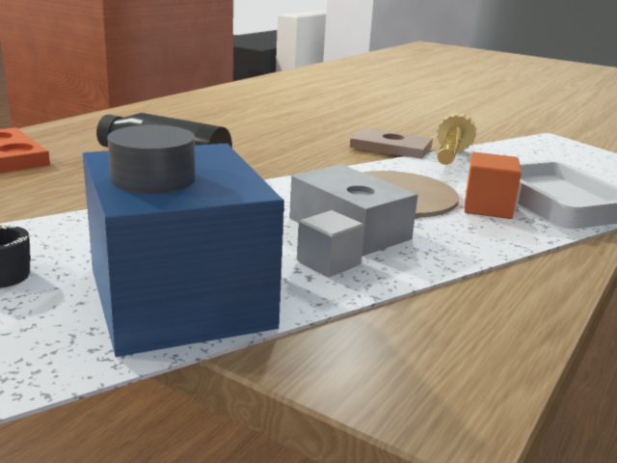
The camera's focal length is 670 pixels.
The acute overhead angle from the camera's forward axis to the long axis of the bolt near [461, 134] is 16°.
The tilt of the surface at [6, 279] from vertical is 9°.
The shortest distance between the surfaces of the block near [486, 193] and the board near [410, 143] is 10.0 cm.
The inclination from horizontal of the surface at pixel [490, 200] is 90°.
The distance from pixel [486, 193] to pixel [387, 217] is 11.0 cm.
